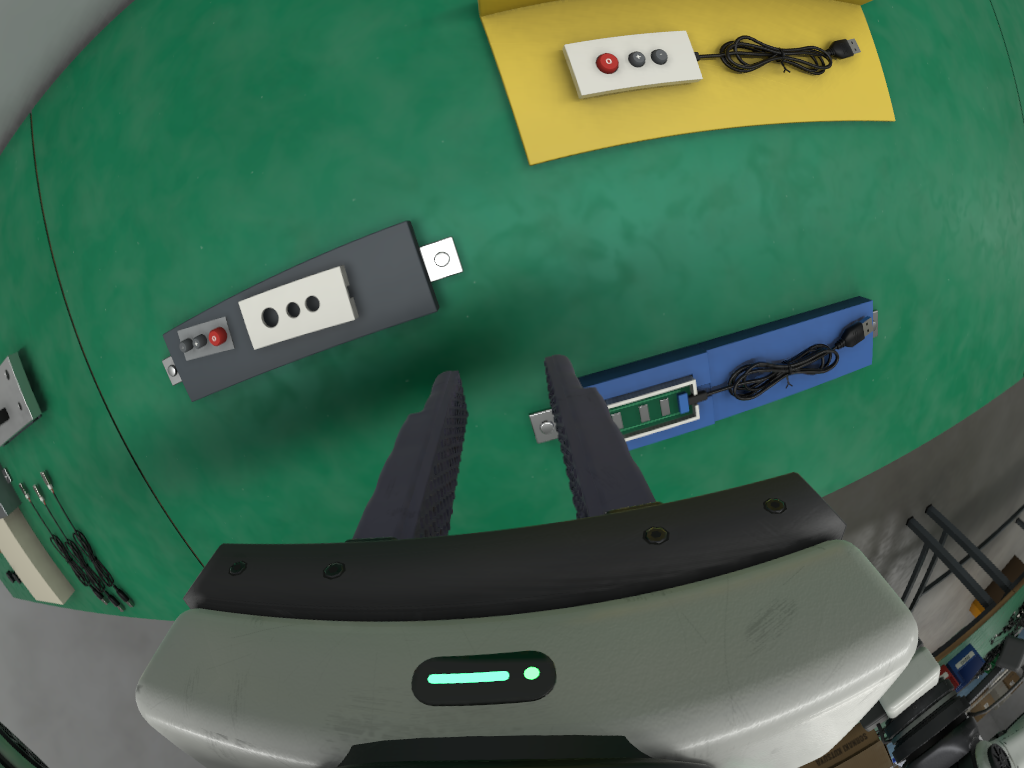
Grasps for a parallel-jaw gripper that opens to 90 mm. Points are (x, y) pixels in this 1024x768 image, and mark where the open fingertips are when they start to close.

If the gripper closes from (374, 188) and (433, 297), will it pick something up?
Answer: No

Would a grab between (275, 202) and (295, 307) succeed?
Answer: No

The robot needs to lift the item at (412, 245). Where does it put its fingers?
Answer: [[273, 259], [315, 368]]

